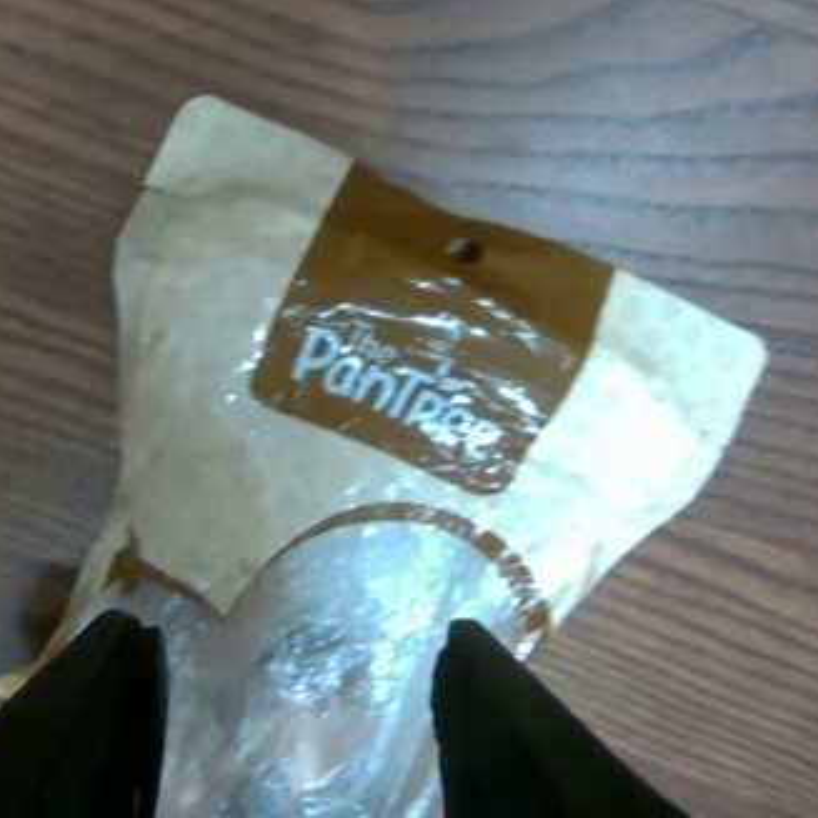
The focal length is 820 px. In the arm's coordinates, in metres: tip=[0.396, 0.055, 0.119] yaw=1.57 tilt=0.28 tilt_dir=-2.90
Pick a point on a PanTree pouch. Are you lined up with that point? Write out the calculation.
PanTree pouch: pixel (431, 406)
Spot straight below the gripper: (318, 437)
Gap right in the image ≈ 0.026 m
Gap up in the image ≈ 0.007 m
Image right, in the arm's axes = (cos(yaw), sin(yaw)) = (cos(1.57), sin(1.57)) = (0.001, 1.000)
Image up, in the arm's axes = (-sin(yaw), cos(yaw)) = (-1.000, 0.001)
Move = gap right × image right + gap up × image up = 0.026 × (0.001, 1.000) + 0.007 × (-1.000, 0.001) = (-0.007, 0.026) m
New position = tip + move = (0.396, 0.055) + (-0.007, 0.026) = (0.389, 0.081) m
Length of the move = √((-0.007)² + 0.026²) = 0.027 m
Lined up (within 0.02 m)? 0.027 ≥ 0.02, so no
